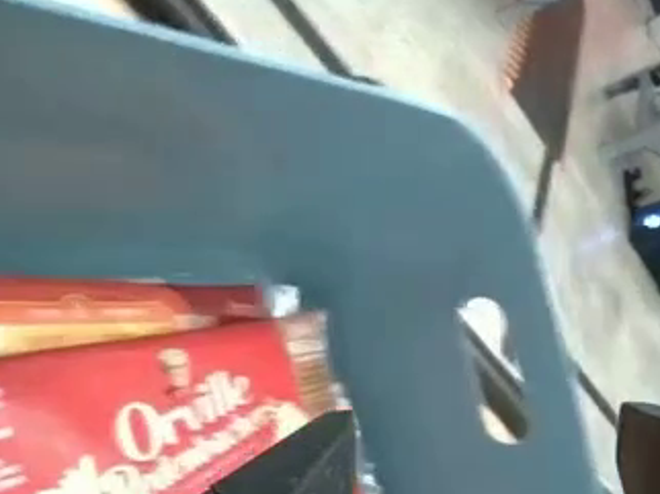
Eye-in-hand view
(1) would 200 millimeters of forward travel leave the gripper short of the bin at (11, 134)
Return a boolean.
Solution: False
(2) Should you shift left or right to be lined up with the bin at (11, 134)?
Solution: Left.
